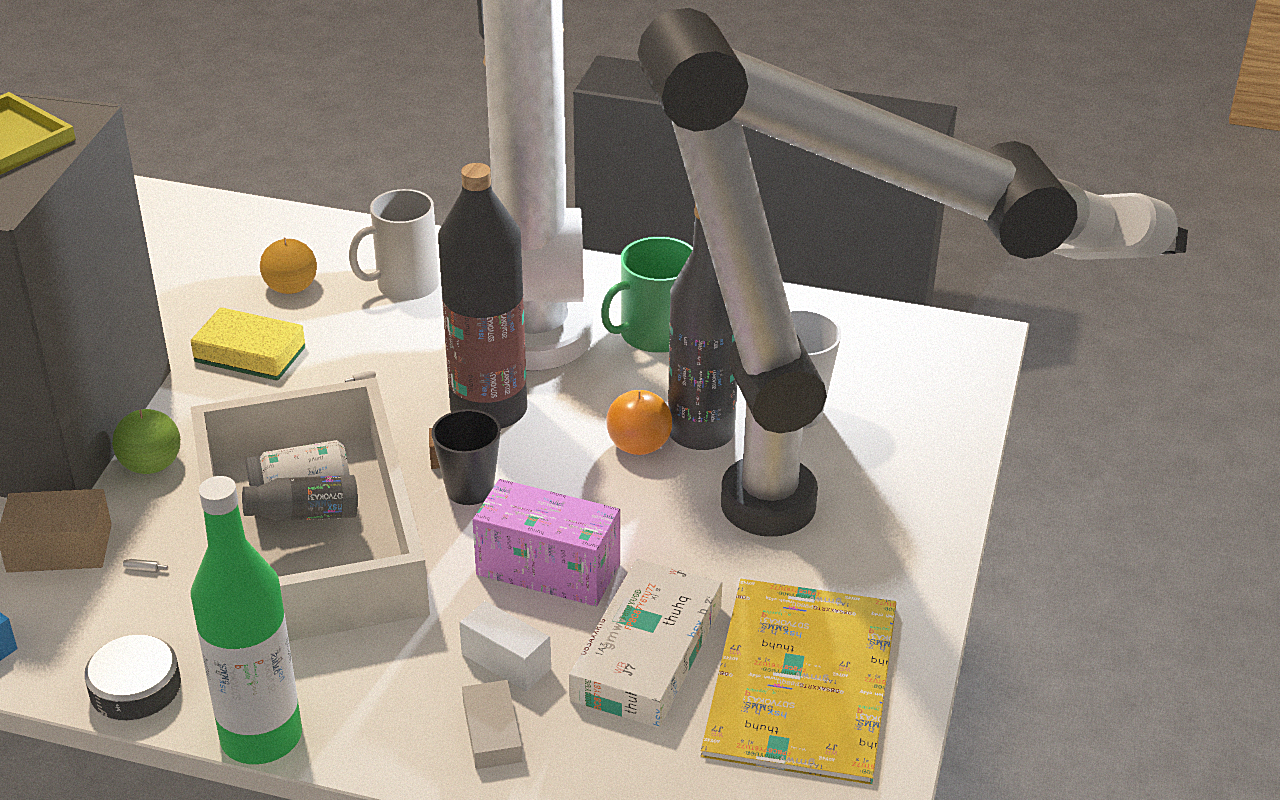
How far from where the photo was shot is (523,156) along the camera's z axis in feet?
6.573

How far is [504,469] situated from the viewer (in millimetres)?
2007

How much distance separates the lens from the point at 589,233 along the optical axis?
3455 mm

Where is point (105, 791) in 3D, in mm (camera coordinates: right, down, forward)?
(-781, 572, 2689)

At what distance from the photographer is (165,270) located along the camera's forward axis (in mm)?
2303

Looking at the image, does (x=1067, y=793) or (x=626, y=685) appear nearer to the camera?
(x=626, y=685)

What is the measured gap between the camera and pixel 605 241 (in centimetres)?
345.6

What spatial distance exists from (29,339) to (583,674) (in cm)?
64.1

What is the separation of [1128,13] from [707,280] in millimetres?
3134

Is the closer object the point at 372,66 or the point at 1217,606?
the point at 1217,606

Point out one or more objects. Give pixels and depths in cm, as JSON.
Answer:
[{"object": "mug", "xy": [401, 245], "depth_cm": 220.6}, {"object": "bottle", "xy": [303, 498], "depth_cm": 185.2}]

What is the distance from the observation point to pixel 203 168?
4059mm

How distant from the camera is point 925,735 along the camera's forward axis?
67.42 inches

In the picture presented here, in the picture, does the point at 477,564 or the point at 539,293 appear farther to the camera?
the point at 539,293

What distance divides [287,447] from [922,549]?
2.284 ft

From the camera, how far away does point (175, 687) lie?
1.733 metres

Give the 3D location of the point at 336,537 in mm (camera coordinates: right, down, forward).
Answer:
(-316, 143, 1915)

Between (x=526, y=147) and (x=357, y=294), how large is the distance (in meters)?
0.378
